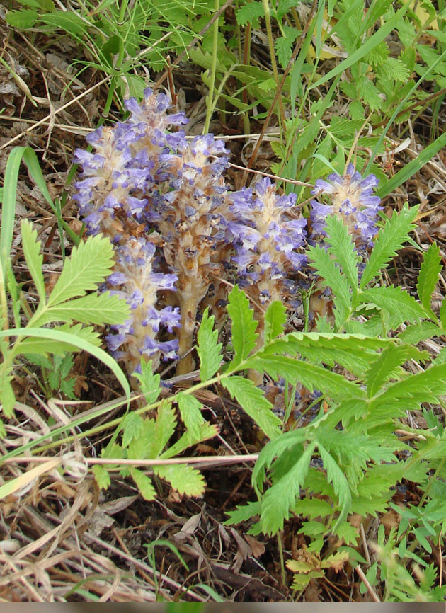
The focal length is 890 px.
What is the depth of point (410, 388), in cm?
45.1
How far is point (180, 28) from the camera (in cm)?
71.1
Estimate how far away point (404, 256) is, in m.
0.758
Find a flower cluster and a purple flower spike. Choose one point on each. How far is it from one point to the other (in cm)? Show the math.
Flower cluster: pixel (195, 227), depth ≈ 53.3 cm
Purple flower spike: pixel (140, 304), depth ≈ 49.6 cm
Gap across the image ≈ 5.5 cm
Depth gap = 53.3 - 49.6 = 3.7 cm
Straight-line distance = sqrt(gap across the image^2 + depth gap^2) = sqrt(5.5^2 + 3.7^2) = 6.6 cm
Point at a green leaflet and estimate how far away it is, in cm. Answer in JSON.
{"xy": [330, 349], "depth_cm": 44.8}
